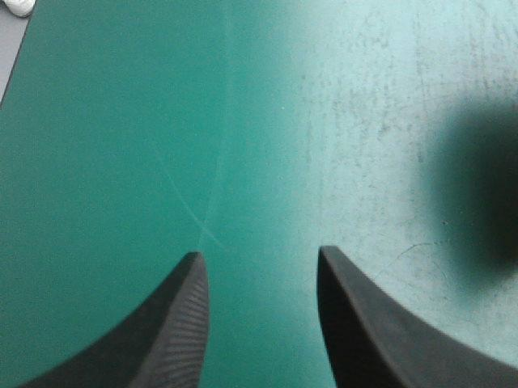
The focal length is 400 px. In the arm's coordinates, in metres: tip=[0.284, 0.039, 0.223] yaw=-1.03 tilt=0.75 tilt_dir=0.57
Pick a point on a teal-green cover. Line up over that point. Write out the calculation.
Teal-green cover: at (122, 120)
Spot straight below the gripper: (267, 310)
Offset right in the picture ≈ -0.115 m
Offset up in the picture ≈ 0.155 m
Picture right, in the arm's axes = (cos(yaw), sin(yaw)) = (cos(-1.03), sin(-1.03)) = (0.515, -0.857)
Picture up, in the arm's axes = (-sin(yaw), cos(yaw)) = (0.857, 0.515)
Move = offset right × picture right + offset up × picture up = -0.115 × (0.515, -0.857) + 0.155 × (0.857, 0.515) = (0.074, 0.178) m
New position = tip + move = (0.284, 0.039) + (0.074, 0.178) = (0.358, 0.217) m
Length of the move = √(0.074² + 0.178²) = 0.193 m
Lined up before the move (within 0.02 m)? 0.193 ≥ 0.02, so no
